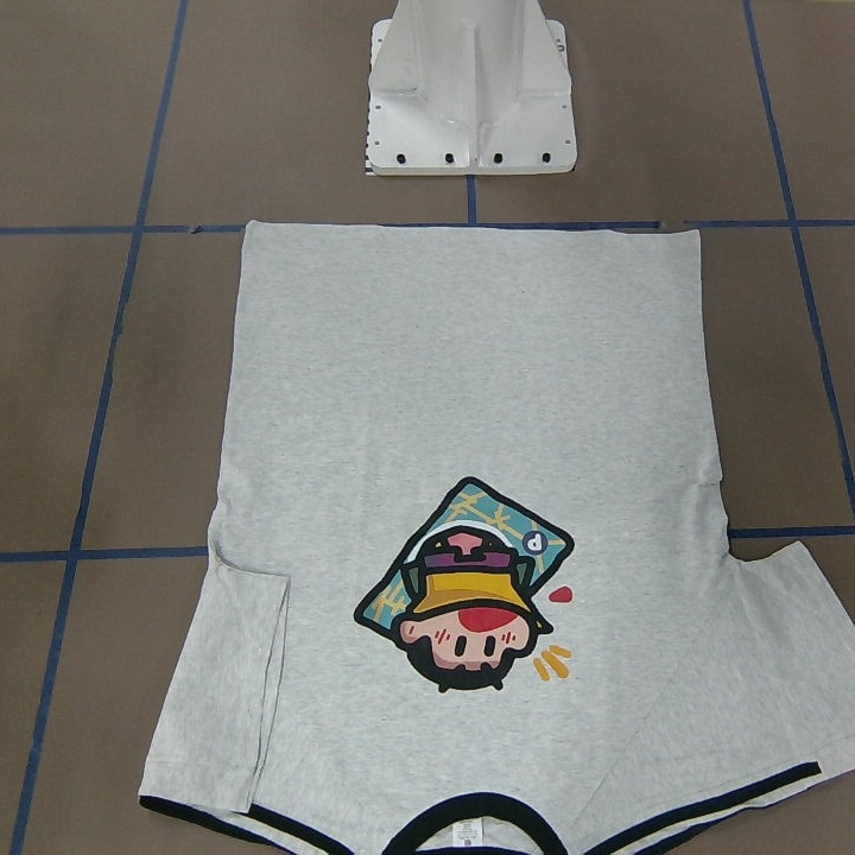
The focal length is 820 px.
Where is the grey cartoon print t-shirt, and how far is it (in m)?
(473, 580), 0.811 m
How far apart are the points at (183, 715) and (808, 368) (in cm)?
73.3
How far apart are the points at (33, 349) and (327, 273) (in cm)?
32.8
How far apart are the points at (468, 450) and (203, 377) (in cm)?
30.2
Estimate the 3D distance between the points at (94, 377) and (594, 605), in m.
0.588
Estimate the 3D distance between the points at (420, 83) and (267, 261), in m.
0.308
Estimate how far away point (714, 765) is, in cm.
74.9
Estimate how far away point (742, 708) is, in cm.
77.5
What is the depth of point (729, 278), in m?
0.982
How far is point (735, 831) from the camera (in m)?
0.731
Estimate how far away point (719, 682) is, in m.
0.782
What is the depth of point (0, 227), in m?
0.969
